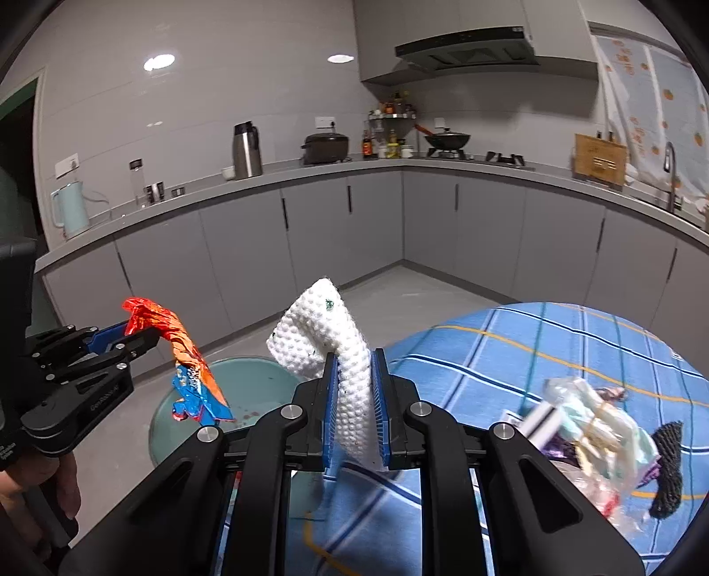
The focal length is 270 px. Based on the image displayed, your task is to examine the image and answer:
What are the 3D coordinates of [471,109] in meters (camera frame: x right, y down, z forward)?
(0.886, -1.328, 1.543)

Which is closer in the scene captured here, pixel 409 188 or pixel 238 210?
pixel 238 210

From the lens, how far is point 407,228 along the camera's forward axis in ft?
5.893

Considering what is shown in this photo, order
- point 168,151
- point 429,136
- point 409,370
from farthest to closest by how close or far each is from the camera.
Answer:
point 429,136 > point 168,151 > point 409,370

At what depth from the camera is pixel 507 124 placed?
139.4 centimetres

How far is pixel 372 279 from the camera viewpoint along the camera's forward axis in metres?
1.845

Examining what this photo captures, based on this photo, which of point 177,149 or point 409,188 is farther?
point 409,188

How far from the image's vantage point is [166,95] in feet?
3.287

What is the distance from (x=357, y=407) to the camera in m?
0.114

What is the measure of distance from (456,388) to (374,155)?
2.131 meters

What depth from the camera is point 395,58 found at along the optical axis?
4.723 ft

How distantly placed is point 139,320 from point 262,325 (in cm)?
127.1

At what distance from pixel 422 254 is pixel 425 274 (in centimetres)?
14.1

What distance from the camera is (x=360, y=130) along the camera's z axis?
1.968 m

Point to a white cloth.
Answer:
(330,337)

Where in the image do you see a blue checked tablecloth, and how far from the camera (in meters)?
[553, 349], 0.293 meters

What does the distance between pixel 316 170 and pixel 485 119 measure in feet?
4.329

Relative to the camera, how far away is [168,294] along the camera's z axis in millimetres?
997

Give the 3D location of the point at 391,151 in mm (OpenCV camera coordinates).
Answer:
(288, -977, 1732)
